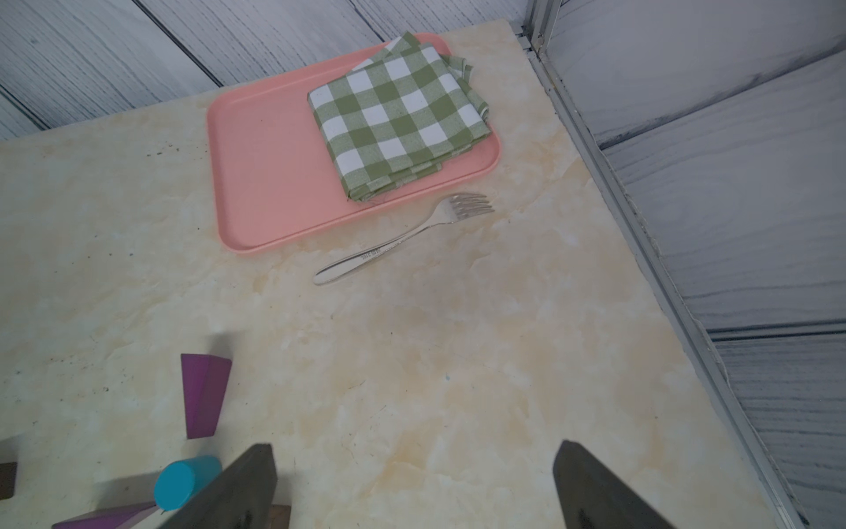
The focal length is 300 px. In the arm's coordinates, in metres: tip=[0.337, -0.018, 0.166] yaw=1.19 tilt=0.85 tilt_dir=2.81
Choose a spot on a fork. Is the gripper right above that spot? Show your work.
Fork: at (459, 206)
Where the gripper would land: (430, 425)
Offset right in the image: about 0.032 m
Offset up in the image: about 0.187 m
Image right, in the arm's axes = (cos(yaw), sin(yaw)) = (cos(1.19), sin(1.19)) = (0.372, 0.928)
Image up, in the arm's axes = (-sin(yaw), cos(yaw)) = (-0.928, 0.372)
Move = offset right * image right + offset up * image up = 0.032 * (0.372, 0.928) + 0.187 * (-0.928, 0.372) = (-0.162, 0.099) m
Target = tip + move = (0.337, -0.018) + (-0.162, 0.099) = (0.175, 0.081) m
Length of the move = sqrt((-0.162)^2 + 0.099^2) = 0.190 m
Lined up (within 0.02 m)? 0.190 >= 0.02, so no
